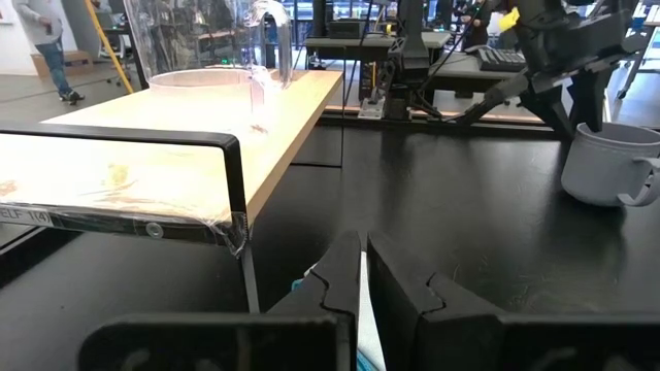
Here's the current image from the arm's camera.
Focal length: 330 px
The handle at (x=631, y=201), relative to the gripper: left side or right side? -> right
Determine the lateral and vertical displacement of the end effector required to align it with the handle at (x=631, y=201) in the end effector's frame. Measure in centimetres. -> right 33.6 and down 8.9
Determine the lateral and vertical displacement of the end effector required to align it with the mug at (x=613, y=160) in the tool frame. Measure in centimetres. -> right 31.7 and down 4.5
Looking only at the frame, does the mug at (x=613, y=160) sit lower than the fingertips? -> no
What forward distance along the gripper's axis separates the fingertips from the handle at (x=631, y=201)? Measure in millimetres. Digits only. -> 260
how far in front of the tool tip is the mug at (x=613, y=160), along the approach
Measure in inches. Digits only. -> 11.0
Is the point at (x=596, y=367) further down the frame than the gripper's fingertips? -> yes
